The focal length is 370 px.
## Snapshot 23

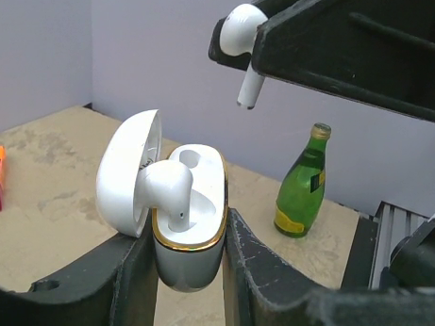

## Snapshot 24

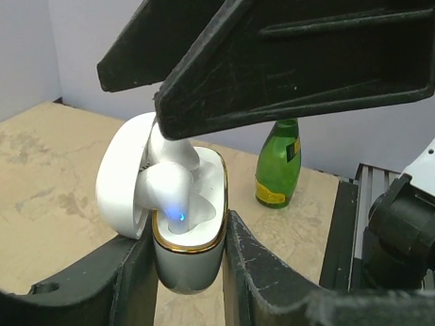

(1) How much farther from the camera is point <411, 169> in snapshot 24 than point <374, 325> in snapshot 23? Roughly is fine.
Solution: 15 inches
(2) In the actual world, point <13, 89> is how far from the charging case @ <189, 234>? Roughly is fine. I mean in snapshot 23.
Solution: 31 inches
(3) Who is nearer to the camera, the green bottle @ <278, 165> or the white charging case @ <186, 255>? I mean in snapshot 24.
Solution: The white charging case
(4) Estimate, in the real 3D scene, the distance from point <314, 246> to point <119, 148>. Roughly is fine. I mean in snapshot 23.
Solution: 21 inches
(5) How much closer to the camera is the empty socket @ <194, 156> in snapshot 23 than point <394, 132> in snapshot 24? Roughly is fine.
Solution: 21 inches
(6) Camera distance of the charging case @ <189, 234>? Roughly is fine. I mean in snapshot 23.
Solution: 4 inches
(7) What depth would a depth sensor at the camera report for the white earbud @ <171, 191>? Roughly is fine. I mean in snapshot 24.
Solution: 4 inches
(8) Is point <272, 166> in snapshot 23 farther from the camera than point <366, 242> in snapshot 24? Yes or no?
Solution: Yes
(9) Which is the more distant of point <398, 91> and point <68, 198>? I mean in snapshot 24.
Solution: Point <68, 198>
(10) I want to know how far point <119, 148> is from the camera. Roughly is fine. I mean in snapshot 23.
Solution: 4 inches
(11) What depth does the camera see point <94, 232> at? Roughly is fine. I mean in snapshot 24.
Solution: 21 inches
